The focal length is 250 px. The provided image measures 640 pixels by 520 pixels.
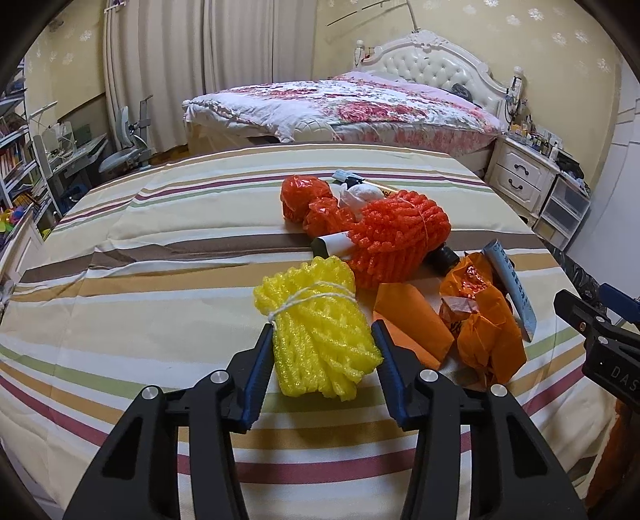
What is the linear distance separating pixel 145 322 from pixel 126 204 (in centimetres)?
23.4

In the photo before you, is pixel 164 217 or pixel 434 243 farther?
pixel 164 217

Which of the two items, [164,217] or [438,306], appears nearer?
[438,306]

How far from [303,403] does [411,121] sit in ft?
2.942

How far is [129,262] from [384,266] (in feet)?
0.739

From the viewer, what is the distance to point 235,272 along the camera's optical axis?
179 mm

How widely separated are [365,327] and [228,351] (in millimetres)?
86

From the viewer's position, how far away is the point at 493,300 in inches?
4.10

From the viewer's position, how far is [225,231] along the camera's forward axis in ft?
0.699

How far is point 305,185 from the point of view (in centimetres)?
19.1

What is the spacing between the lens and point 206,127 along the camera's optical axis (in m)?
1.076

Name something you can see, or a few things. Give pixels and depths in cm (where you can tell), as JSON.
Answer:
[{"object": "orange-red foam net", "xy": [395, 239]}, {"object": "striped tablecloth", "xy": [140, 280], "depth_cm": 16.8}, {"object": "orange wrapper", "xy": [480, 324], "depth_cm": 10.8}]

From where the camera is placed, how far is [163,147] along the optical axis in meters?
2.009

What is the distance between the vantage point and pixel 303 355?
0.318 feet

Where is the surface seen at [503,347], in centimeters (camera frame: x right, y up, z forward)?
(9.6, -4.1, 9.9)

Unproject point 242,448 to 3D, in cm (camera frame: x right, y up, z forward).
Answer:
(-4.2, -9.2, 9.6)

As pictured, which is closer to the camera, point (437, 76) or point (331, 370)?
point (331, 370)

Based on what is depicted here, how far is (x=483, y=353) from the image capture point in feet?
0.349
